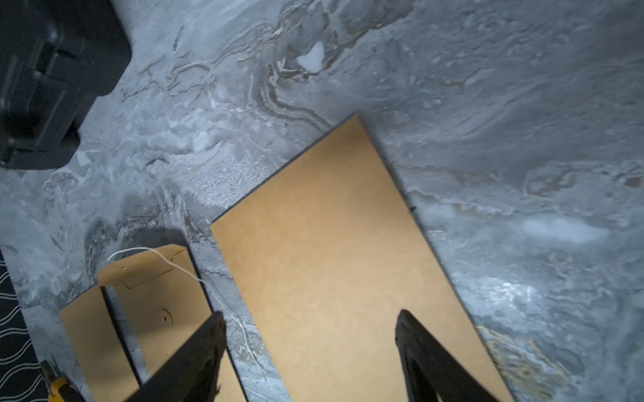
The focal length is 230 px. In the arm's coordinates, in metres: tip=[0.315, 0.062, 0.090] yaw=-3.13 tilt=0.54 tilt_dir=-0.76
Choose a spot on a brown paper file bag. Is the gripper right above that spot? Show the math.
Brown paper file bag: pixel (329, 257)
Where the gripper would land: (356, 257)
Gap right in the image ≈ -0.021 m
Gap up in the image ≈ -0.003 m
Image right, in the arm's axes = (cos(yaw), sin(yaw)) = (cos(-3.13), sin(-3.13)) = (-1.000, -0.012)
Image up, in the arm's axes = (-sin(yaw), cos(yaw)) = (0.012, -1.000)
Move = gap right × image right + gap up × image up = -0.021 × (-1.000, -0.012) + (-0.003) × (0.012, -1.000) = (0.021, 0.003) m
Goal = tip + move = (0.315, 0.062) + (0.021, 0.003) = (0.336, 0.065) m
Length of the move = √(0.021² + 0.003²) = 0.021 m
Lined up (within 0.02 m)? 0.021 ≥ 0.02, so no
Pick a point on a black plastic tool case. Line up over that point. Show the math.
Black plastic tool case: pixel (65, 53)
Where the gripper would land: (356, 257)
Gap right in the image ≈ -0.266 m
Gap up in the image ≈ 0.163 m
Image right, in the arm's axes = (cos(yaw), sin(yaw)) = (cos(-3.13), sin(-3.13)) = (-1.000, -0.012)
Image up, in the arm's axes = (-sin(yaw), cos(yaw)) = (0.012, -1.000)
Move = gap right × image right + gap up × image up = -0.266 × (-1.000, -0.012) + 0.163 × (0.012, -1.000) = (0.268, -0.160) m
Goal = tip + move = (0.315, 0.062) + (0.268, -0.160) = (0.583, -0.098) m
Length of the move = √(0.268² + (-0.160)²) = 0.312 m
Lined up before moving (within 0.02 m)? 0.312 ≥ 0.02, so no
